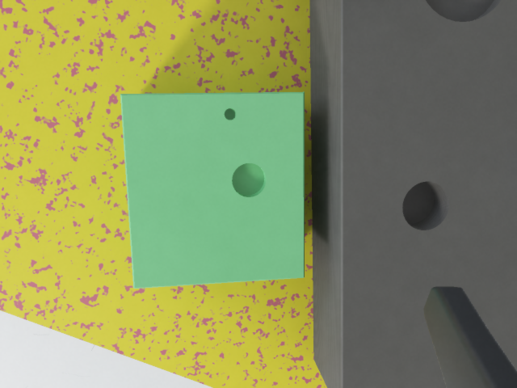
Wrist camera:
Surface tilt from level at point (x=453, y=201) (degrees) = 2°
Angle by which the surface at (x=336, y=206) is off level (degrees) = 90°
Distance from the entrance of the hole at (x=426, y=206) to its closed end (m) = 0.01 m
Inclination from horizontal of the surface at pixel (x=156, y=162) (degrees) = 0°
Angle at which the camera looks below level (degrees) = 78°
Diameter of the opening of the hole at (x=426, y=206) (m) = 0.02 m
